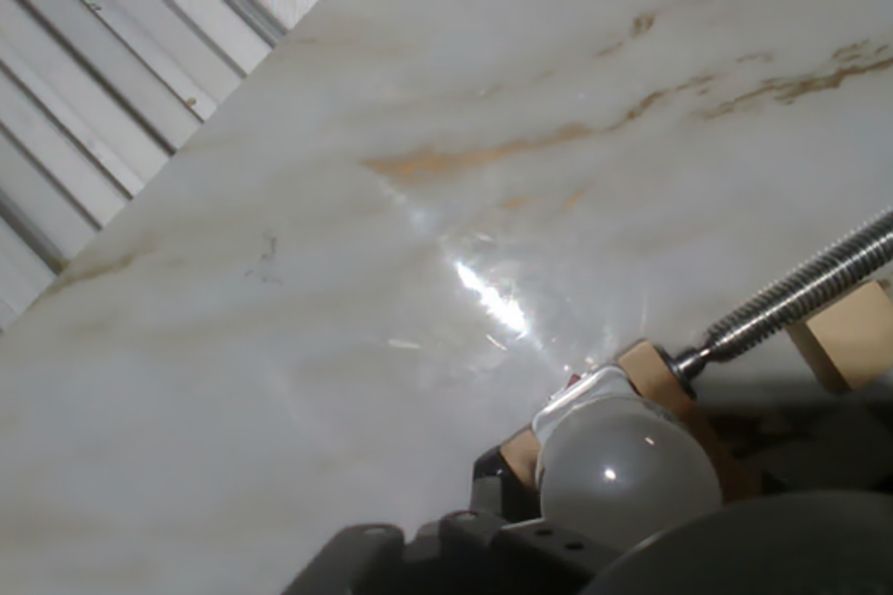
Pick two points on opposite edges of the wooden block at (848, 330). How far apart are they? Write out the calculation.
Actual size ≈ 3.1 cm
Edge pixels: (832, 303), (877, 377)
Size in pixels = sqrt((877 - 832)^2 + (377 - 303)^2) = 87 px
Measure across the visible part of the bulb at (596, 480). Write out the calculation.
Actual size ≈ 4.2 cm
Edge pixels: (541, 505), (692, 437)
Size in pixels = sqrt((692 - 541)^2 + (505 - 437)^2) = 166 px
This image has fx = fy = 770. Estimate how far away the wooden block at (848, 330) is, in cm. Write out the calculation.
Distance from the camera = focal length * actual size / size in pixels = 770 * 3.1 / 87 = 27.4 cm
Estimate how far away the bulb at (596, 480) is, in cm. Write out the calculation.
Distance from the camera = focal length * actual size / size in pixels = 770 * 4.2 / 166 = 19.5 cm
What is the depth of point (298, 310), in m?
0.329
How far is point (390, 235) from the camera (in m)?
0.327
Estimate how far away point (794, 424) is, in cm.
31.0
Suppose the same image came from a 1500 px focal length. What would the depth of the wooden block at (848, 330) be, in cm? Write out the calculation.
Distance from the camera = focal length * actual size / size in pixels = 1500 * 3.1 / 87 = 53.4 cm
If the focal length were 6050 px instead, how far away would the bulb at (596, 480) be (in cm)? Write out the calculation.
Distance from the camera = focal length * actual size / size in pixels = 6050 * 4.2 / 166 = 153.1 cm
